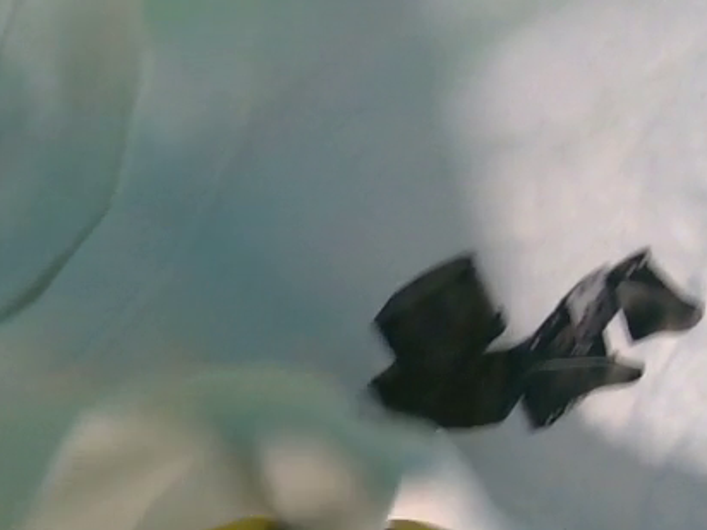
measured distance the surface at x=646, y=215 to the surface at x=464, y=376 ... 7.9 cm
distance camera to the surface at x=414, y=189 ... 18.4 cm
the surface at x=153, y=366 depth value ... 18.3 cm
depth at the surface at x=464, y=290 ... 21.0 cm
